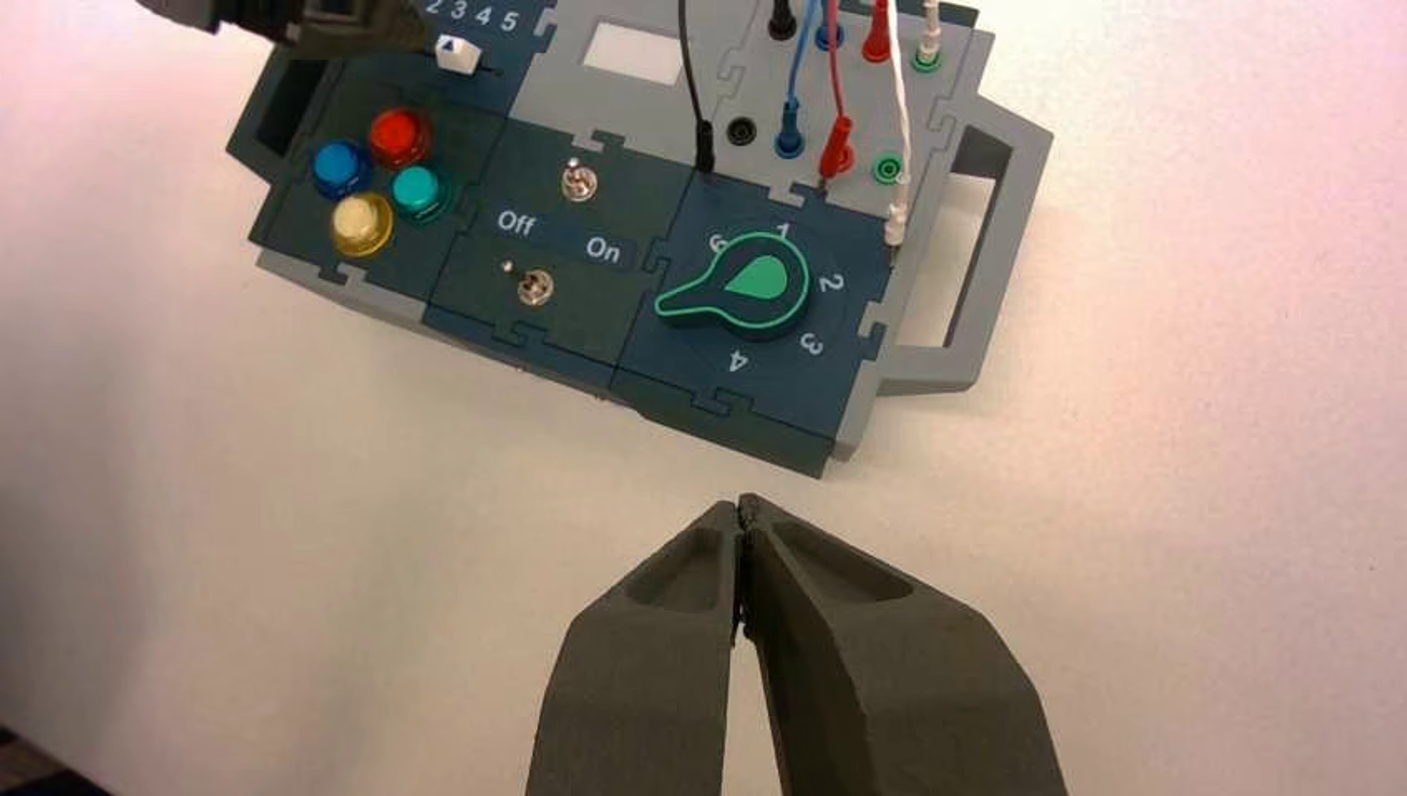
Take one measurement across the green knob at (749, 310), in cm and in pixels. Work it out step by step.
Actual size ~ 4.1 cm
Endpoints: (711, 261), (772, 338)
Size in the image = sqrt((772 - 711)**2 + (338 - 261)**2) = 98 px
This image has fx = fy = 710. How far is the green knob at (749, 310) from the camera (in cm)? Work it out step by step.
Distance = focal length * actual size / size in the image = 710 * 4.1 / 98 = 29.7 cm
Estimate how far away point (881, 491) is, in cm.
36.9
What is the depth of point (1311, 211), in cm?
35.9
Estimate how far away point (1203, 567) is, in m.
0.339
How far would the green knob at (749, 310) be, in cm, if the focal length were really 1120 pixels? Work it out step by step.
Distance = focal length * actual size / size in the image = 1120 * 4.1 / 98 = 46.9 cm
